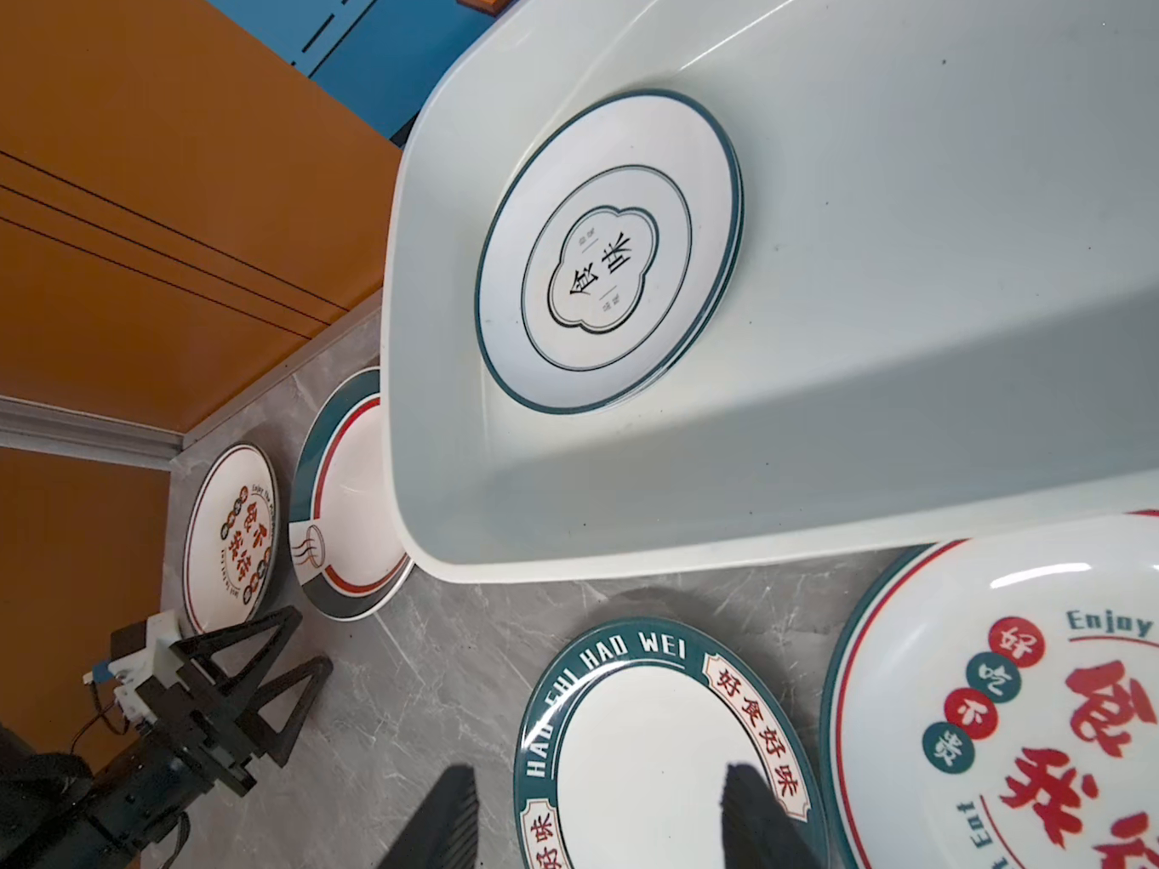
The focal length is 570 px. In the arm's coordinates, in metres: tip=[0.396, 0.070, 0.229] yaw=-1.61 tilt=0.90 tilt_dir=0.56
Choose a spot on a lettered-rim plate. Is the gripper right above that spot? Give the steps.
Lettered-rim plate: pixel (648, 803)
Spot straight below the gripper: (850, 682)
Error right in the image ≈ -0.113 m
Error up in the image ≈ -0.065 m
Image right, in the arm's axes = (cos(yaw), sin(yaw)) = (cos(-1.61), sin(-1.61)) = (-0.039, -0.999)
Image up, in the arm's axes = (-sin(yaw), cos(yaw)) = (0.999, -0.039)
Move = error right × image right + error up × image up = -0.113 × (-0.039, -0.999) + (-0.065) × (0.999, -0.039) = (-0.061, 0.115) m
Goal = tip + move = (0.396, 0.070) + (-0.061, 0.115) = (0.335, 0.185) m
Length of the move = √((-0.061)² + 0.115²) = 0.130 m
Lined up (within 0.02 m)? 0.130 ≥ 0.02, so no
